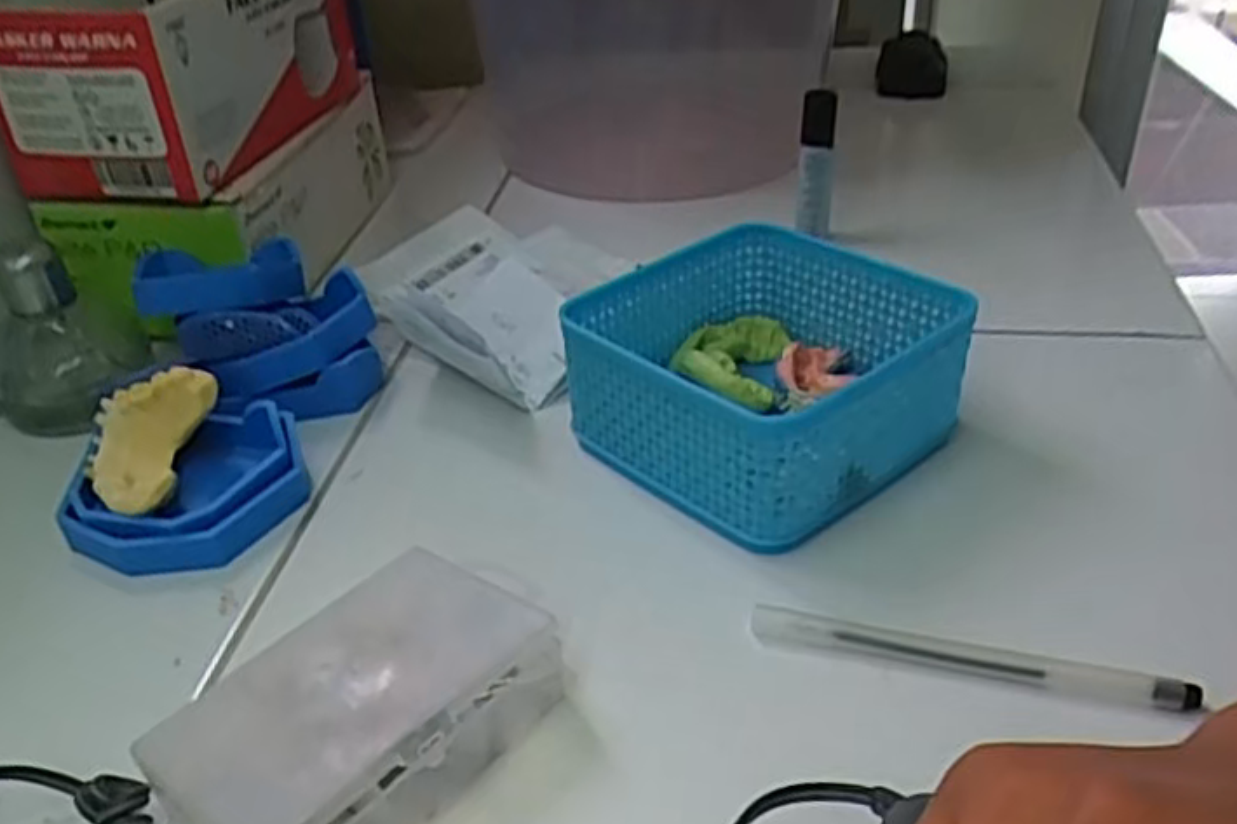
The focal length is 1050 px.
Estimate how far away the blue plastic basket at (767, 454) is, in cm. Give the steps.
Opposite edges: (561, 321), (976, 321)
Real size ≈ 17.8 cm
Size in pixels = 976 − 561 = 415 px
Depth = focal length × real size ÷ size in pixels = 1050 × 17.8 ÷ 415 = 45.0 cm
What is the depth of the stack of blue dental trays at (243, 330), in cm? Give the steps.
Opposite edges: (142, 317), (375, 317)
Real size ≈ 11.3 cm
Size in pixels = 375 − 142 = 233 px
Depth = focal length × real size ÷ size in pixels = 1050 × 11.3 ÷ 233 = 50.9 cm
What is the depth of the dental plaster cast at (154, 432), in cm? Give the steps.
Opposite edges: (183, 366), (111, 511)
Real size ≈ 6.7 cm
Size in pixels = √((183 − 111)² + (511 − 366)²) = 162 px
Depth = focal length × real size ÷ size in pixels = 1050 × 6.7 ÷ 162 = 43.4 cm
